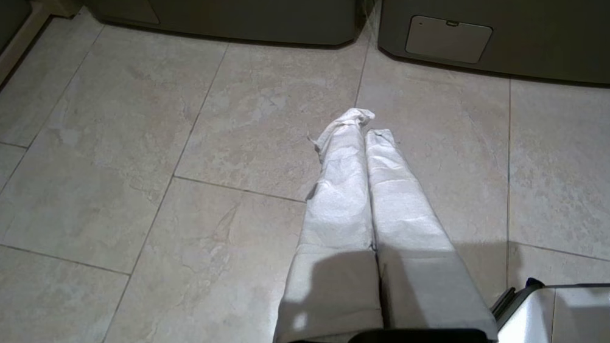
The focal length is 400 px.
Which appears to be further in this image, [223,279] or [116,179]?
[116,179]

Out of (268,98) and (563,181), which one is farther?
(268,98)

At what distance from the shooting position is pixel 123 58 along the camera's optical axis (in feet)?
3.375

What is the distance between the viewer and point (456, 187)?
0.804 m

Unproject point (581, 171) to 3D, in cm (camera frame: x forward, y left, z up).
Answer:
(79.3, -58.1, 0.0)

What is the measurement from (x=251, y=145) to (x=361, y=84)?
0.984 feet

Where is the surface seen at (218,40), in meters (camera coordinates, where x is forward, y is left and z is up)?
(1.033, 0.226, 0.344)

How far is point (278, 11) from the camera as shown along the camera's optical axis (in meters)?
0.889

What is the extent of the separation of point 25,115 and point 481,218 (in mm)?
1062

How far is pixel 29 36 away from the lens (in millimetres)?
1037

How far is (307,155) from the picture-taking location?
866 millimetres

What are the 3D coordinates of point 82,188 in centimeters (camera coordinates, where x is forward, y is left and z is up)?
(87.7, 48.0, -3.5)

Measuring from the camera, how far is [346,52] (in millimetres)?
983

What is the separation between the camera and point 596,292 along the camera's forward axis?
45.2cm

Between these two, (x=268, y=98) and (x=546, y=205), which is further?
(x=268, y=98)

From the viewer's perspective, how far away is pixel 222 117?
0.929 metres

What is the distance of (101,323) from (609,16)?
1103 mm

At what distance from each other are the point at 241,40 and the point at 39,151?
0.539m

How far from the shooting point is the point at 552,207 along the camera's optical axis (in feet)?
2.519

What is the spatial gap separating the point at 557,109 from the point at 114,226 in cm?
100.0

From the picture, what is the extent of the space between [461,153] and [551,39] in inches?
11.58
